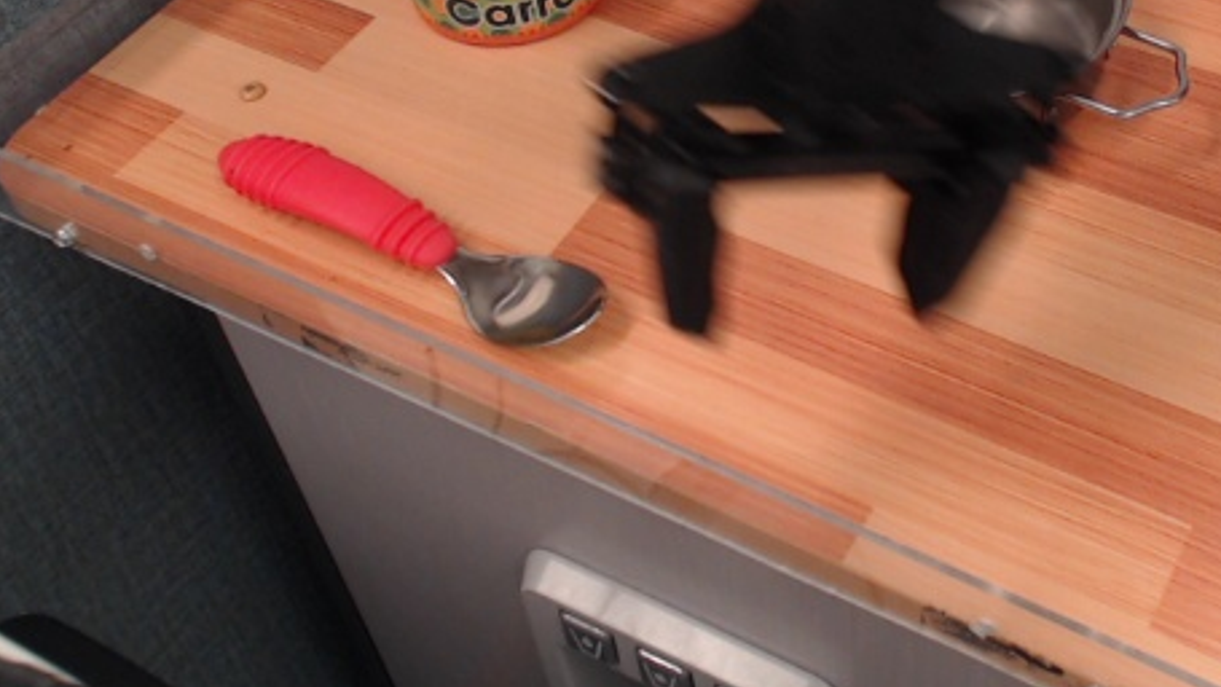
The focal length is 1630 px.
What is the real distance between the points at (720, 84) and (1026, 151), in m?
0.069
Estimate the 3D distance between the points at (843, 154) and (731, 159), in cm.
2.4
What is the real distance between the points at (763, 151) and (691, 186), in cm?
1.9
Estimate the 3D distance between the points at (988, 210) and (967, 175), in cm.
1.1
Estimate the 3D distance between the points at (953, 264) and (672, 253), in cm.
6.5
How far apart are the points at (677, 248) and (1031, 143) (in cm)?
7.8
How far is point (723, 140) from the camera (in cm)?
33.8
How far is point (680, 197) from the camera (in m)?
0.329
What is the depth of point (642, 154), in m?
0.332
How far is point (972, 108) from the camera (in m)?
0.355
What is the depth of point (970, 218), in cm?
35.4
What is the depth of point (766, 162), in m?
0.341
